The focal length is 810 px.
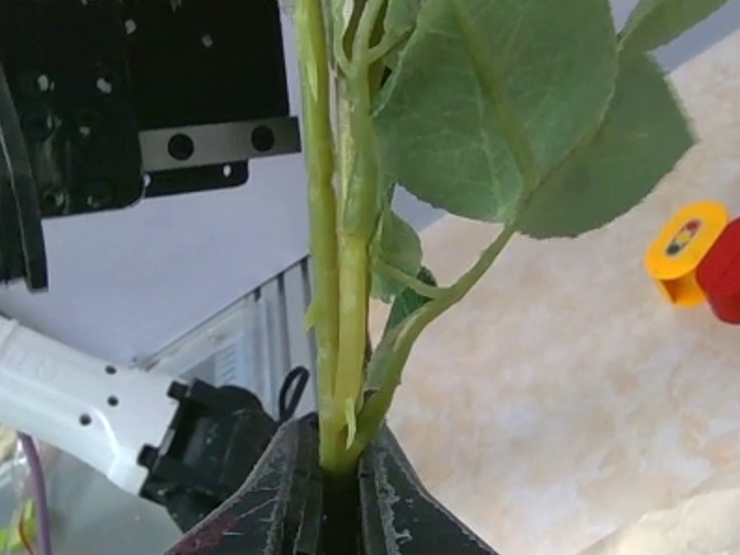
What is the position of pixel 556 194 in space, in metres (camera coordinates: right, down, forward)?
(0.026, -0.011, 0.114)

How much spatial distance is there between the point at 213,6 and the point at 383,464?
11.9cm

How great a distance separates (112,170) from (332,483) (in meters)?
0.090

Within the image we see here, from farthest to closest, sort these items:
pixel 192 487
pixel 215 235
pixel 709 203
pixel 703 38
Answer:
pixel 215 235 → pixel 703 38 → pixel 709 203 → pixel 192 487

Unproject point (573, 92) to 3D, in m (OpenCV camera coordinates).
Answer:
(0.025, -0.023, 0.102)

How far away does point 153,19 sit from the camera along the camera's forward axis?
179mm

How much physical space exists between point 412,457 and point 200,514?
159 mm

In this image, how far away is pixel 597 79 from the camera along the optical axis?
0.102 metres

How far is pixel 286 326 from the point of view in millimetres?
760

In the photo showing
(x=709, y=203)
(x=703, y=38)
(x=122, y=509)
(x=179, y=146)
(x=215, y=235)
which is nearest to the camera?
(x=179, y=146)

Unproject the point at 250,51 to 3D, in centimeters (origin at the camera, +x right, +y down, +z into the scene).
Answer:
(-2.8, -5.3, 19.3)

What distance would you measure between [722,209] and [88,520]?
23.89 inches

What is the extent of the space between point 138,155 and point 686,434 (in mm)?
387

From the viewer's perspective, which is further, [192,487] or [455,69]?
[192,487]

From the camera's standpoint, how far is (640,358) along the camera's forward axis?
1.678 ft

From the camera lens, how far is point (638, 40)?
0.356 feet

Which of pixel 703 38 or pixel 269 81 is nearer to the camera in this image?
pixel 269 81

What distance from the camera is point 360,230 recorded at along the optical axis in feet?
0.338

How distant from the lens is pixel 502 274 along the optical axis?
0.637 meters

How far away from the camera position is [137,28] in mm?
178

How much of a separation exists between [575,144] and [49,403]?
17.22 inches

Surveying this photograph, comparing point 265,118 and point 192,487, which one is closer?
point 265,118

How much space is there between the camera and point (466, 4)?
0.095m
